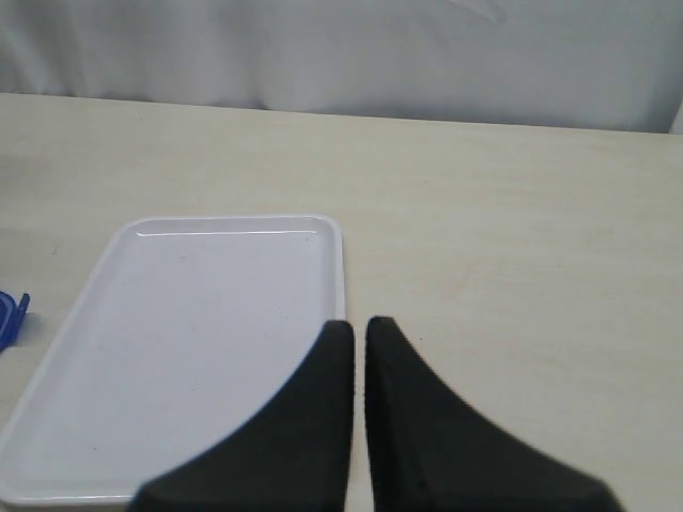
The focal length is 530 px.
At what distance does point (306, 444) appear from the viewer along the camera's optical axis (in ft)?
0.221

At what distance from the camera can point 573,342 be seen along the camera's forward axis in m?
0.378

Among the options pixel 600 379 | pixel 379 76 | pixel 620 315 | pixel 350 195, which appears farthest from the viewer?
pixel 379 76

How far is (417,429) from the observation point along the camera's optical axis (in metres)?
0.071

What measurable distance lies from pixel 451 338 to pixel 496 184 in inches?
9.39

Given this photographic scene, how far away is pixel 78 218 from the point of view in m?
0.508

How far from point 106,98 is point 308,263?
0.513 meters

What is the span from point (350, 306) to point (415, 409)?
33.1cm

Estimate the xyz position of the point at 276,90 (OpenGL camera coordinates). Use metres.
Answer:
(-0.091, 0.231, -0.726)

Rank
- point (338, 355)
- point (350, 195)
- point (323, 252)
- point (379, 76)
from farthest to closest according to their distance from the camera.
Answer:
1. point (379, 76)
2. point (350, 195)
3. point (323, 252)
4. point (338, 355)

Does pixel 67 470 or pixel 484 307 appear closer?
pixel 67 470

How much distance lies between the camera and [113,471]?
302 millimetres

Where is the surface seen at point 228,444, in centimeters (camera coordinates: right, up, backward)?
(-1.4, -2.4, -6.8)

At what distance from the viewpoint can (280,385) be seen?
349mm

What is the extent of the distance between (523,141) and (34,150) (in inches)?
23.17

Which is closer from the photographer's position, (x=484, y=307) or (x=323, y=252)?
(x=484, y=307)

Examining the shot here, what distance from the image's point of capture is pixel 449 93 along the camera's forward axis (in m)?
0.696

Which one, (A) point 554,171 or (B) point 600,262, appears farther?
(A) point 554,171

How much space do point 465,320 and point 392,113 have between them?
0.411 meters

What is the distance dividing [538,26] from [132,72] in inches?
21.47

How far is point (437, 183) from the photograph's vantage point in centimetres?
56.1

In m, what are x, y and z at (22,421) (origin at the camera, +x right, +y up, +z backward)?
(-0.191, -0.099, -0.323)

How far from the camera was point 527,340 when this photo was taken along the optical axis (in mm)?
379
